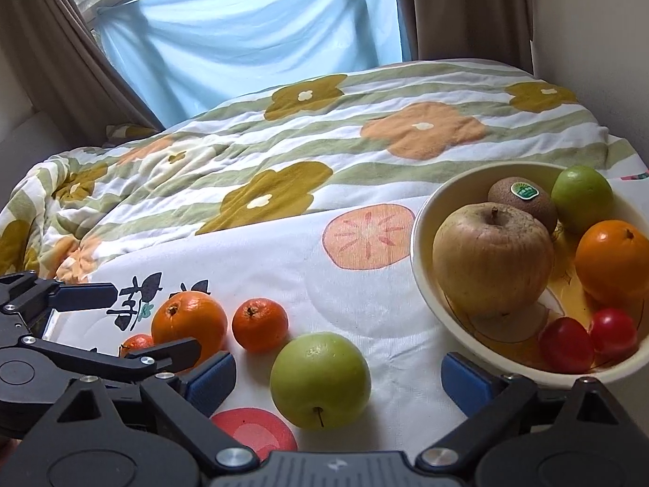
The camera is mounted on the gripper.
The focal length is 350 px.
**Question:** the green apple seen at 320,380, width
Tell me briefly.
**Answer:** 5.4 cm, roughly.

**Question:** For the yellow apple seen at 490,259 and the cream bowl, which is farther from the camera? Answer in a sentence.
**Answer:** My answer is the cream bowl.

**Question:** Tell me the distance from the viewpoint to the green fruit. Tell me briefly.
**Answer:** Approximately 20.6 cm.

